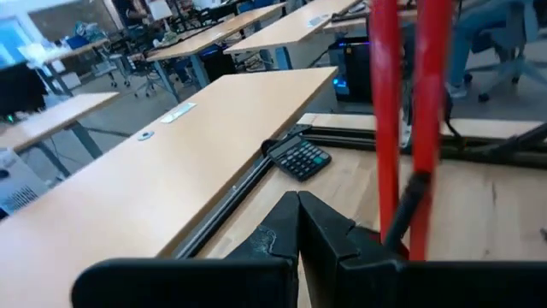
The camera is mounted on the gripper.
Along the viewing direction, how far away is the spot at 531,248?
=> Maybe 0.43m.
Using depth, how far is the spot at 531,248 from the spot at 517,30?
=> Around 1.97m, point to point.
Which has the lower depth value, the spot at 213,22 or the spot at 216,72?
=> The spot at 216,72, I think.
